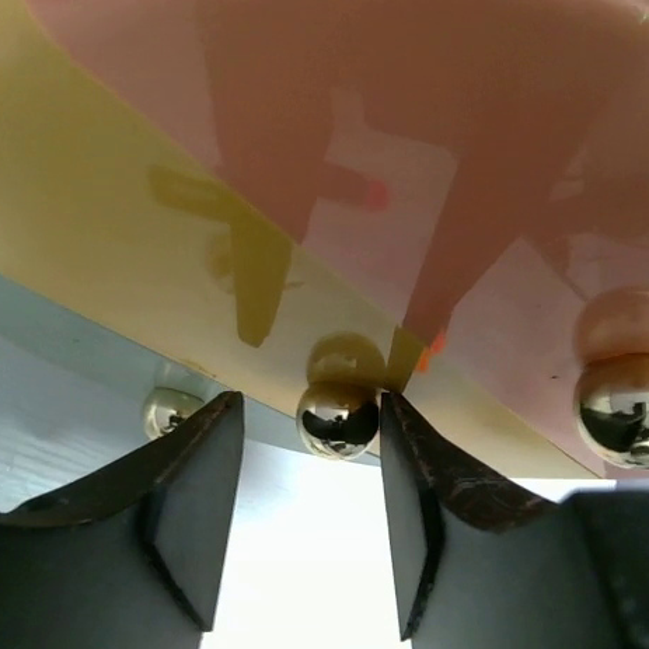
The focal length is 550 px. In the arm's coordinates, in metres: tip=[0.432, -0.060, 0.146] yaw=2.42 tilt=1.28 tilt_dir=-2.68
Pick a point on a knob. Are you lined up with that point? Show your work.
Knob: pixel (642, 417)
Where the gripper would land if lowered vertically: (309, 403)
Gap right in the picture ≈ 0.005 m
Gap up in the picture ≈ -0.007 m
Picture right, in the arm's axes = (cos(yaw), sin(yaw)) = (cos(2.42), sin(2.42)) = (-0.751, 0.661)
Picture up, in the arm's axes = (-sin(yaw), cos(yaw)) = (-0.661, -0.751)
Move = gap right × picture right + gap up × picture up = 0.005 × (-0.751, 0.661) + (-0.007) × (-0.661, -0.751) = (0.001, 0.009) m
New position = tip + move = (0.432, -0.060) + (0.001, 0.009) = (0.433, -0.051) m
Length of the move = √(0.001² + 0.009²) = 0.009 m
Lined up (within 0.02 m)? 0.009 < 0.02, so yes
